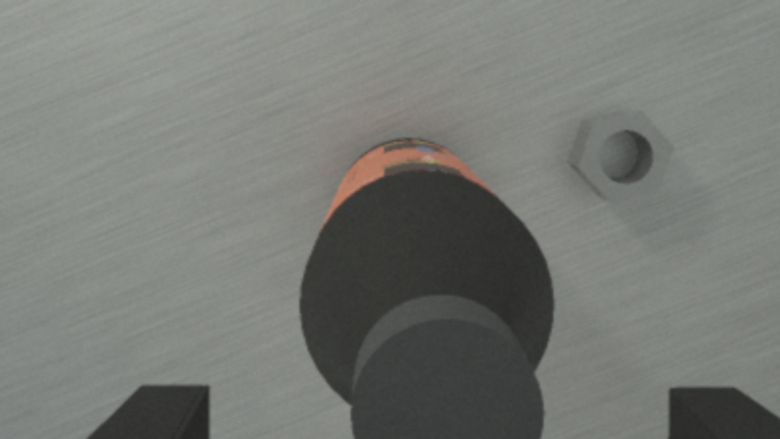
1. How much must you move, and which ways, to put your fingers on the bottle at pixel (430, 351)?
Left by 0.1cm / up by 0.9cm / forward by 0.7cm.
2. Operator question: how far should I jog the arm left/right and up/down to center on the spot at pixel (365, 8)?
Left by 1.3cm / up by 8.1cm.
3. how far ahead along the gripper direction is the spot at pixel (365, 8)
19.2cm.
